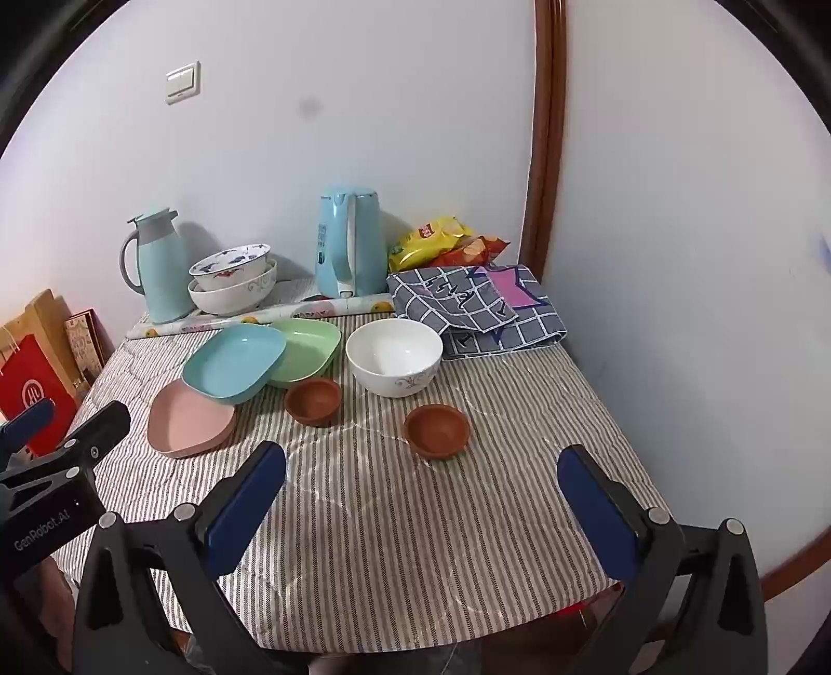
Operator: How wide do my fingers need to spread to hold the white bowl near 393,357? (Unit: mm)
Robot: 118 mm
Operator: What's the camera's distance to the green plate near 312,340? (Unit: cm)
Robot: 49.7 cm
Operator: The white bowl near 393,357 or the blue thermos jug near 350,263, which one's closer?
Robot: the white bowl
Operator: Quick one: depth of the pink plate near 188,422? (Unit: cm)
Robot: 34.4 cm
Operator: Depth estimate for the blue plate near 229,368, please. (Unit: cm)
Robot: 38.8 cm
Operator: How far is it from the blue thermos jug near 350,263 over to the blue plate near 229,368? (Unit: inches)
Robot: 10.9 in
